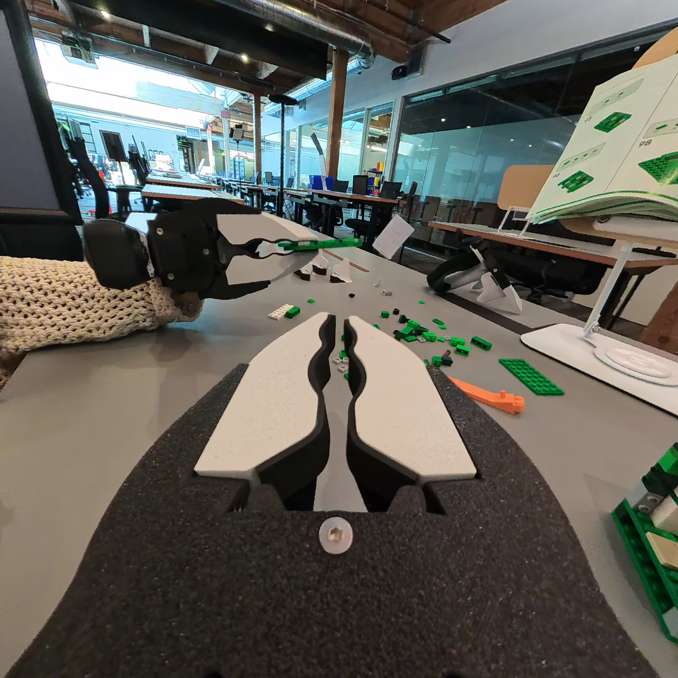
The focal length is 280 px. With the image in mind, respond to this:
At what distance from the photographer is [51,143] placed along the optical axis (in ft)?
1.536

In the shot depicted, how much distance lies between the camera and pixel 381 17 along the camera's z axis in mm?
4027

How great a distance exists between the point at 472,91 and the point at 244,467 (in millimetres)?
5524

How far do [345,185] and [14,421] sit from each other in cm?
447.3

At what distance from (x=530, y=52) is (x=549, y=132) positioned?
0.905 metres

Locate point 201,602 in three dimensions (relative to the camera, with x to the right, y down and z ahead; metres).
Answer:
(-0.020, 0.039, 0.042)

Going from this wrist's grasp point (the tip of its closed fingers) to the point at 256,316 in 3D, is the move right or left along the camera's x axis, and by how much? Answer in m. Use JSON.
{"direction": "left", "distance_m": 0.111}

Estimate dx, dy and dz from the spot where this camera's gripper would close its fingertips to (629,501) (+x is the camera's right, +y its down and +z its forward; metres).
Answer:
(0.175, 0.108, 0.028)

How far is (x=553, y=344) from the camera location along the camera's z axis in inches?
15.67

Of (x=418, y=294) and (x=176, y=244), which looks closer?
(x=176, y=244)

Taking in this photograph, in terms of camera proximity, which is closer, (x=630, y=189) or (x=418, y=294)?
(x=630, y=189)

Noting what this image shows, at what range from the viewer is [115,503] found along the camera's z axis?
0.057 metres

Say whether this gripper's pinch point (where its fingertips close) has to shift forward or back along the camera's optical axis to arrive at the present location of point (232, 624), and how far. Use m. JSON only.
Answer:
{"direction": "back", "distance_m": 0.103}

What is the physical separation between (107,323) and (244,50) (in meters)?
5.479

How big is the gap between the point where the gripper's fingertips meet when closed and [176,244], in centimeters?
20.3

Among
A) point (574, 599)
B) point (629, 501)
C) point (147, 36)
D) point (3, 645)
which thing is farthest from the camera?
point (147, 36)

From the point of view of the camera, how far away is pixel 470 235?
6.411 feet

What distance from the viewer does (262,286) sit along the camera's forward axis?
27.8 cm

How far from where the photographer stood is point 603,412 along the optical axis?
10.92 inches

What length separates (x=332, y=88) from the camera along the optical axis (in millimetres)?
4406

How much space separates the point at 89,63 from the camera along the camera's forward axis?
4.911 meters

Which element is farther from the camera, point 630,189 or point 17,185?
point 17,185

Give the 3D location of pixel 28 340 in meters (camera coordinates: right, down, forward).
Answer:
(-0.284, 0.001, 0.260)

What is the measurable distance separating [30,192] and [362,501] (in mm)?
689

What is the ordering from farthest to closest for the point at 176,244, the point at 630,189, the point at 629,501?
the point at 630,189 → the point at 176,244 → the point at 629,501

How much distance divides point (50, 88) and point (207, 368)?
25.577ft

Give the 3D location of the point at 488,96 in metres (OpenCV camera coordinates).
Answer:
(1.987, -3.225, 3.779)
